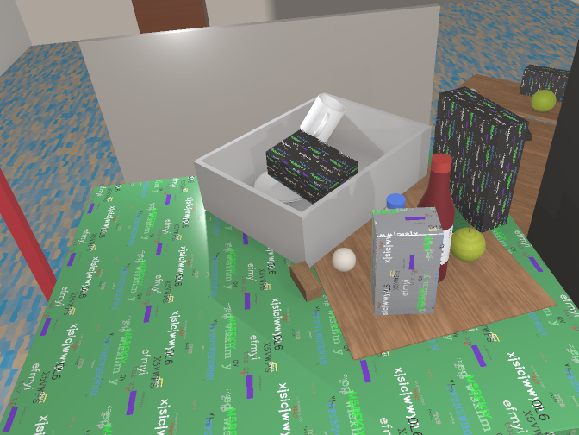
depth of the block seen at x=306, y=280
(Unit: centimetres) Number only.
86.4
In terms of depth, which comes first from the camera: the box seen at x=480, y=154 or the mug seen at x=323, y=116?
box
What is the Euclidean distance between the box seen at x=480, y=154 and the block seen at x=306, y=280 (centimetres)? Number only.
38.1
Estimate the distance that separates the spot at pixel x=240, y=126 and the mug seen at x=323, y=116. (Unit: centimetres) Number only.
40.5
